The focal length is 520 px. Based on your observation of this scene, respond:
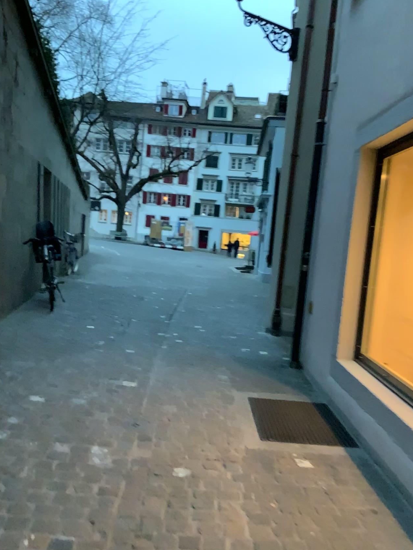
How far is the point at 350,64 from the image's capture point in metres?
4.32

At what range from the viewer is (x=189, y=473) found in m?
2.74

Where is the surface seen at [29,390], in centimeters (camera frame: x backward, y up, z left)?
(-375, -82, 126)

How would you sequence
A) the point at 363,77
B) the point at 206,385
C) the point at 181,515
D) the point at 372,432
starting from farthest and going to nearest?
the point at 206,385 → the point at 363,77 → the point at 372,432 → the point at 181,515

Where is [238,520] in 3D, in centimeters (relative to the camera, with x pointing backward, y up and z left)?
(-233, -109, -14)

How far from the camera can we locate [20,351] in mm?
4676

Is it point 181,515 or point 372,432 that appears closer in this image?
point 181,515

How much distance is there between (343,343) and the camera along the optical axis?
4.19m

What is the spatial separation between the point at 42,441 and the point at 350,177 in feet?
9.75

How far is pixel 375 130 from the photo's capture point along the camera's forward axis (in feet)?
11.7

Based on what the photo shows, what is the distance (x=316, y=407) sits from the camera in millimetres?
4079

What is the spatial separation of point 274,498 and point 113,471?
825 mm

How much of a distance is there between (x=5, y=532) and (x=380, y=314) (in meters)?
3.06

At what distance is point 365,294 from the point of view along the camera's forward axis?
414 cm

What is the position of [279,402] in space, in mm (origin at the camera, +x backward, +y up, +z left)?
(-4103, -1005, -578)

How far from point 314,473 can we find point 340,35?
147 inches

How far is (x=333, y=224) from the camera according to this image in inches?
176

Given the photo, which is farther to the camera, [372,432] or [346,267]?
[346,267]

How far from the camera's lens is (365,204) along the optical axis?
407 centimetres

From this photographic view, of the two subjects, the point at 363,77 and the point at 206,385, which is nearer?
the point at 363,77

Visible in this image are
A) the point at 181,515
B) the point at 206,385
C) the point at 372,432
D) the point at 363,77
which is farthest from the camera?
the point at 206,385

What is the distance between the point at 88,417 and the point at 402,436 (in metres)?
1.90

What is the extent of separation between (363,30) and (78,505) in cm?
385
